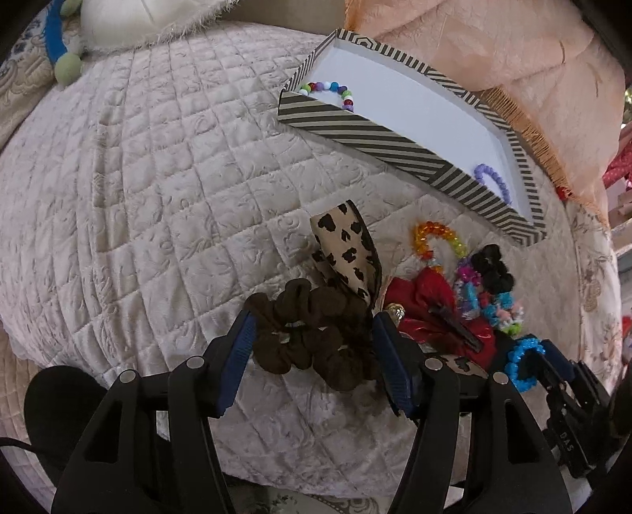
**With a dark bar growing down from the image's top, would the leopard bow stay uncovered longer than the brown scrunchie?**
no

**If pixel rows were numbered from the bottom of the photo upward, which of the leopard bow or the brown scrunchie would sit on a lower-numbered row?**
the brown scrunchie

